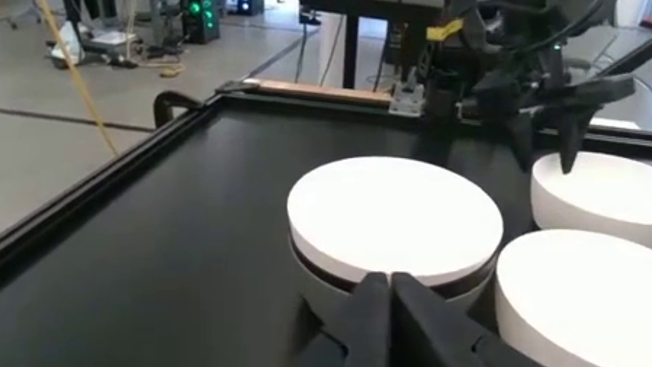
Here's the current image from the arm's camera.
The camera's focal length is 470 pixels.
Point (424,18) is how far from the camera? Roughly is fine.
about 118cm
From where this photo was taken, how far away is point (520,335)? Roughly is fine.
about 29cm
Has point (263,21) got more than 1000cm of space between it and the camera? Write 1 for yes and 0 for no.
0
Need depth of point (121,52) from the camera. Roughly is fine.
about 478cm
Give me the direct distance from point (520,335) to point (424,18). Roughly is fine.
about 103cm
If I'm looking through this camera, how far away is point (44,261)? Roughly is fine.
about 43cm
